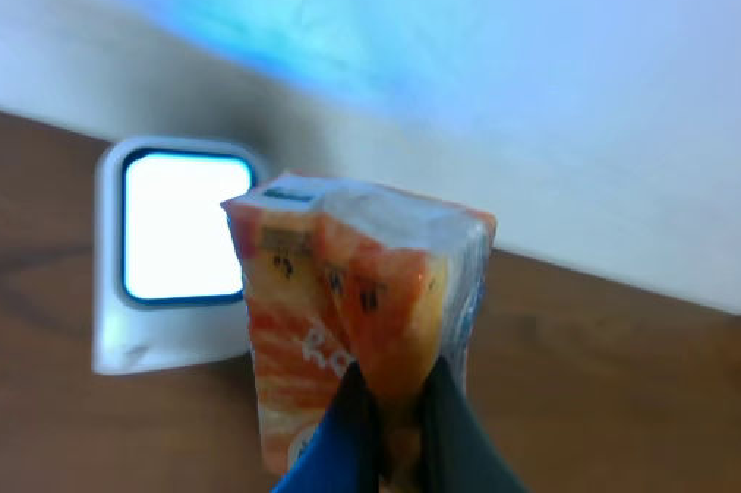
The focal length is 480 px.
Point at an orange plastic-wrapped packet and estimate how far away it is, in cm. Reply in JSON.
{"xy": [360, 253], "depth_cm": 7.8}
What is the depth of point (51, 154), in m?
0.313
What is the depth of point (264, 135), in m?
0.331
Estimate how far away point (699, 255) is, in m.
0.511
